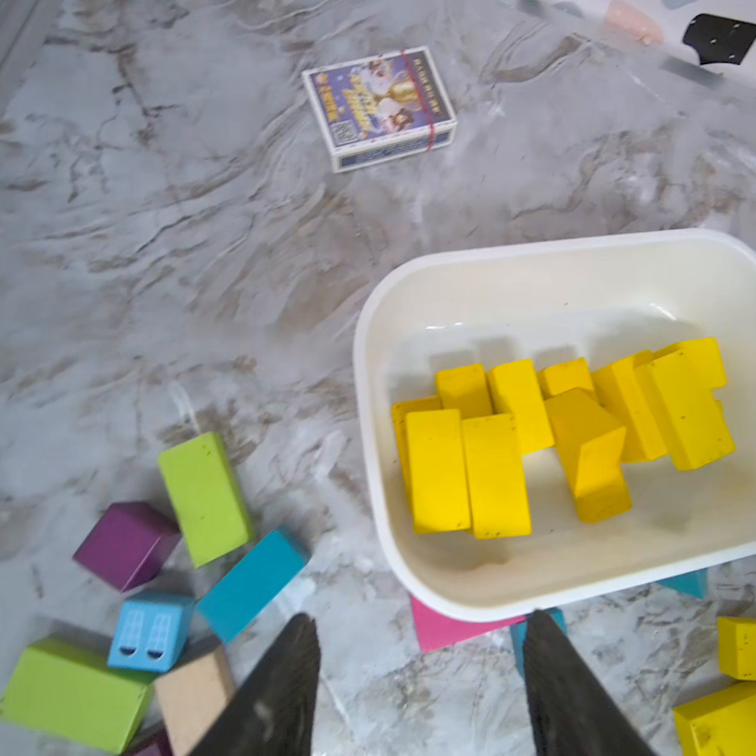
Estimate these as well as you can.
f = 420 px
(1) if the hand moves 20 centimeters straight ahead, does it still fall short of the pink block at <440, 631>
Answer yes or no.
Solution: No
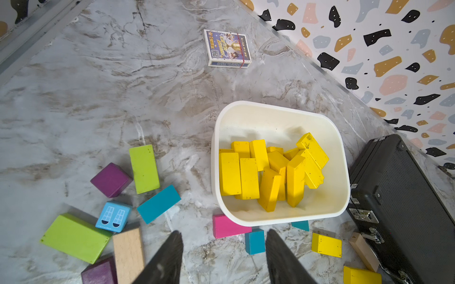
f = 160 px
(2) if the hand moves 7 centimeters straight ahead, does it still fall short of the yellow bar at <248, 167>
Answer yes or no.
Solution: Yes
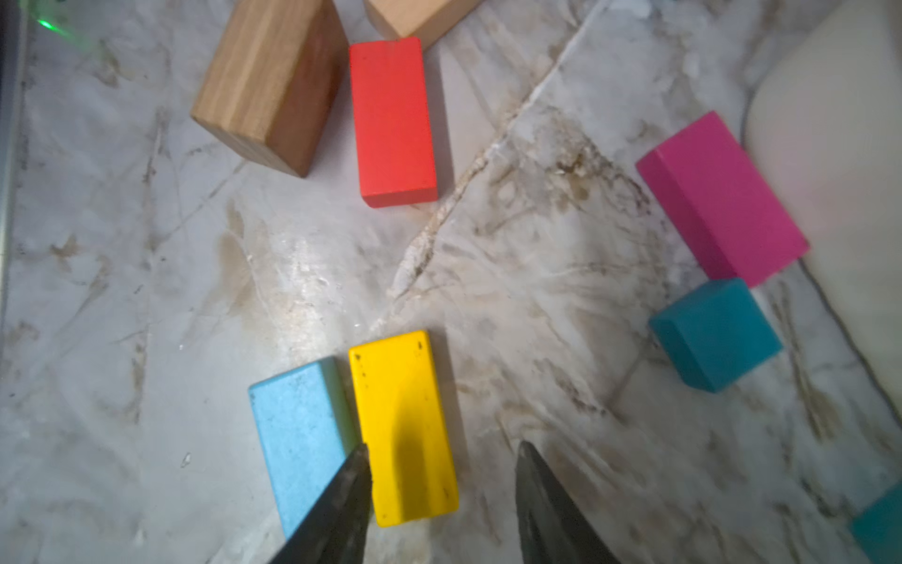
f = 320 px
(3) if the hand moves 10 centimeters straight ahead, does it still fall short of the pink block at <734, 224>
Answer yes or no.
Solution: No
